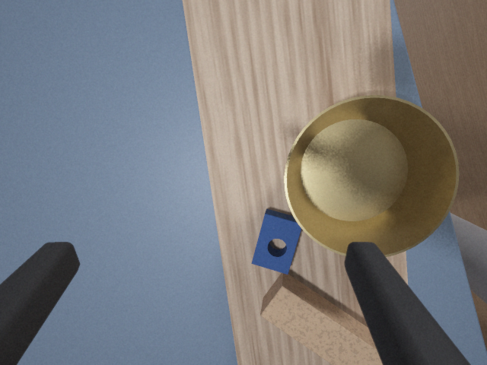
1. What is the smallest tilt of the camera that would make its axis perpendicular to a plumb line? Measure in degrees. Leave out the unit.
77
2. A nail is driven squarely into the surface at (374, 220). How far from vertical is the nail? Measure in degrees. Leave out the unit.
74
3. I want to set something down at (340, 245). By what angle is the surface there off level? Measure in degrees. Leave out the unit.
80
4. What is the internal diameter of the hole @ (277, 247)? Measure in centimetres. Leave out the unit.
2
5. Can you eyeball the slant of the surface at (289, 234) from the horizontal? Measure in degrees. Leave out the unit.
0
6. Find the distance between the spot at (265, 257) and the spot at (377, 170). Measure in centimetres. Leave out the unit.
15
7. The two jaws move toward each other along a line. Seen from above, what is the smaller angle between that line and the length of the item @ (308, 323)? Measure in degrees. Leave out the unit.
33
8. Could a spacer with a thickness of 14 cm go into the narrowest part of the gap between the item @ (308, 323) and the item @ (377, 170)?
No.
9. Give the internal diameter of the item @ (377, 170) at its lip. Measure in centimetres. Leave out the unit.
14
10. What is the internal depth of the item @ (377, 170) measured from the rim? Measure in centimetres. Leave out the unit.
6
